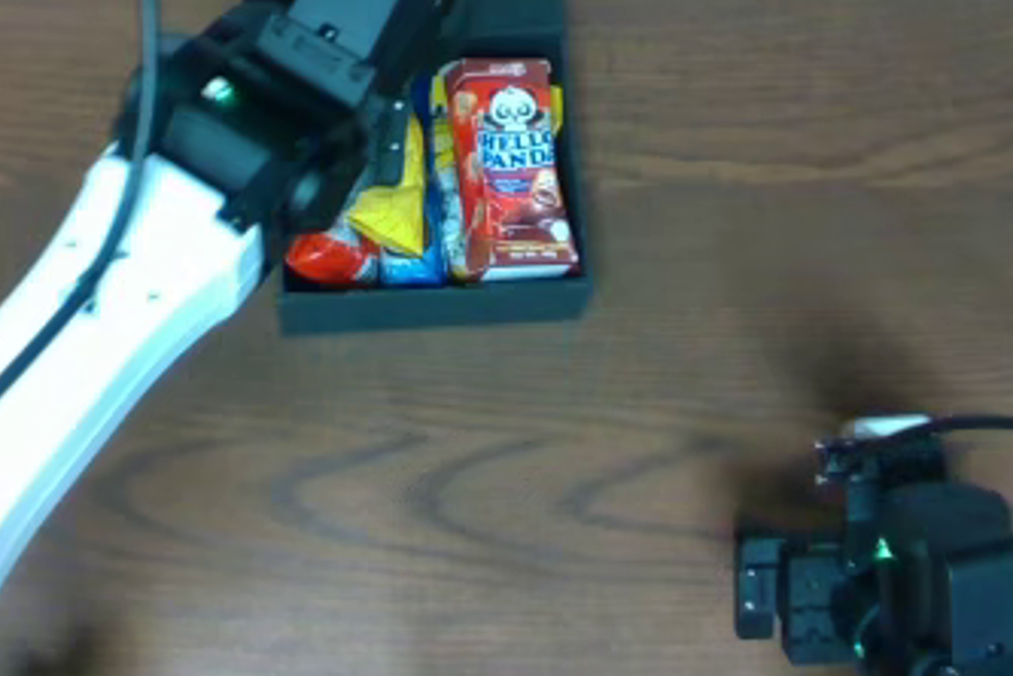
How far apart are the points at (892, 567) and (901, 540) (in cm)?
1.8
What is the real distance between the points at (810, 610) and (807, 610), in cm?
0.2
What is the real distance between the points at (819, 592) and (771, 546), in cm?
3.3
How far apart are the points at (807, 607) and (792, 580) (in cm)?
1.9
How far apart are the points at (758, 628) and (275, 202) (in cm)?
43.5
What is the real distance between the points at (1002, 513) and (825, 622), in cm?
14.8
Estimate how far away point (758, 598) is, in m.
0.76
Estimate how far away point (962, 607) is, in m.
0.59
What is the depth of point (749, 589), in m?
0.75
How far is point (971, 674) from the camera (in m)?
0.60
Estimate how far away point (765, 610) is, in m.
0.76
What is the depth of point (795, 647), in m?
0.74
